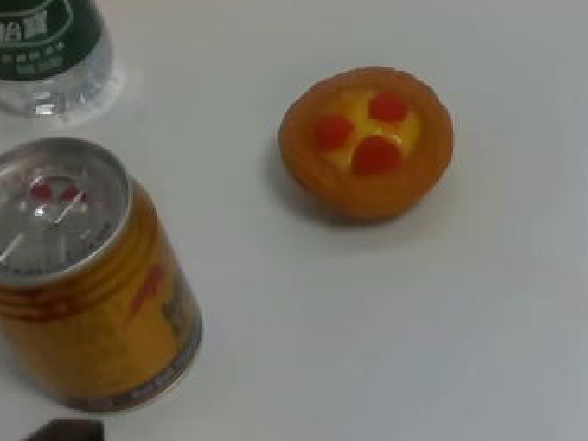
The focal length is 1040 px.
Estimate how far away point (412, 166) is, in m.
0.430
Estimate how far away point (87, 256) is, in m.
0.336
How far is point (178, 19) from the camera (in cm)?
52.7
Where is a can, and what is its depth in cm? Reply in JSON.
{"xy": [61, 248], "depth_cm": 34.0}
